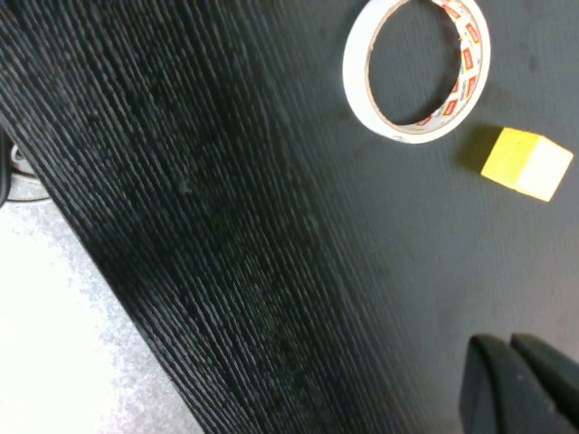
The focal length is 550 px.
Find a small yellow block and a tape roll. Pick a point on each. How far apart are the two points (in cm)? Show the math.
Small yellow block: pixel (526, 162), depth ~ 39.0 cm
Tape roll: pixel (465, 14), depth ~ 36.3 cm
Gap across the image ~ 10.8 cm
Depth gap = 39.0 - 36.3 = 2.7 cm
Distance = sqrt(gap across the image**2 + depth gap**2) = sqrt(10.8**2 + 2.7**2) = 11.1 cm
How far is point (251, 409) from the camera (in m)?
0.41
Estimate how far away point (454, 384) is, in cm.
48.5
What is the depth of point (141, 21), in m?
0.29
